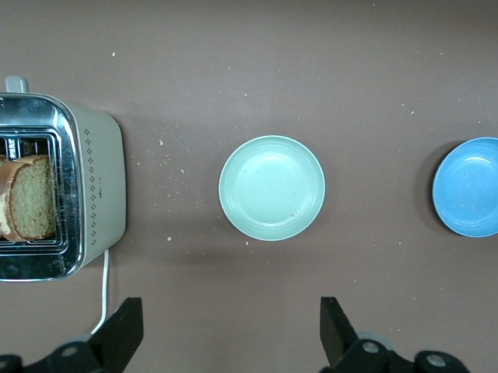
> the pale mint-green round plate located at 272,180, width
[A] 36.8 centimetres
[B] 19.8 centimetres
[B]
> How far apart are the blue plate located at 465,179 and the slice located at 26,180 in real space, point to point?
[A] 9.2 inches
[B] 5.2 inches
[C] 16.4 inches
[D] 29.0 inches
[D]
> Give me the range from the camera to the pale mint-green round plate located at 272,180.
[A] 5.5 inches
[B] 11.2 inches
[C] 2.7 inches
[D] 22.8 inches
[D]
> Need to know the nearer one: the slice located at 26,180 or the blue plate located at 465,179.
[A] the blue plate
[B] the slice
[B]
